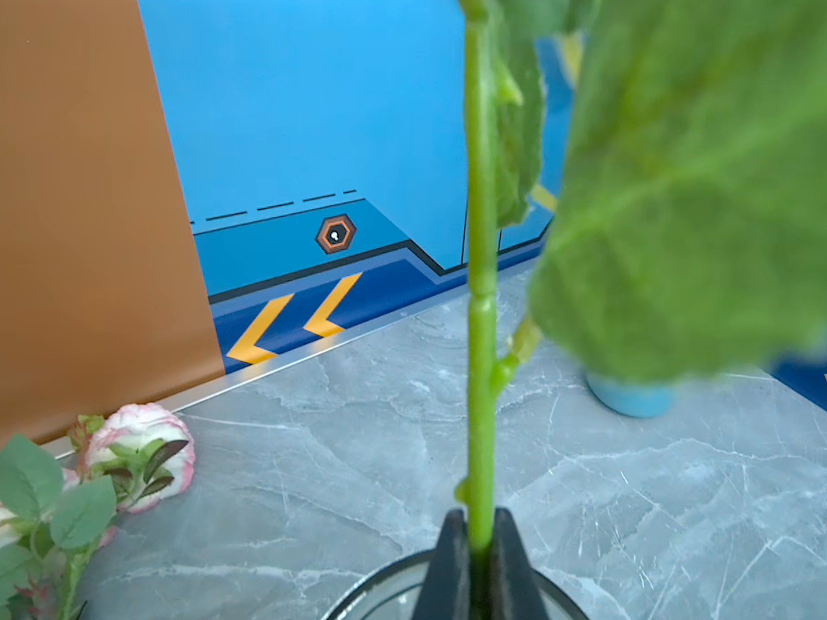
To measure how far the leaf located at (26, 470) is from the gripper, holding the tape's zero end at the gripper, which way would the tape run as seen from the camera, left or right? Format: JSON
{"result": "left"}

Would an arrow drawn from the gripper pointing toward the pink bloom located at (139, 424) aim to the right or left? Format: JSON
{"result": "left"}

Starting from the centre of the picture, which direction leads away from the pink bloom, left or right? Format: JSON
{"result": "right"}

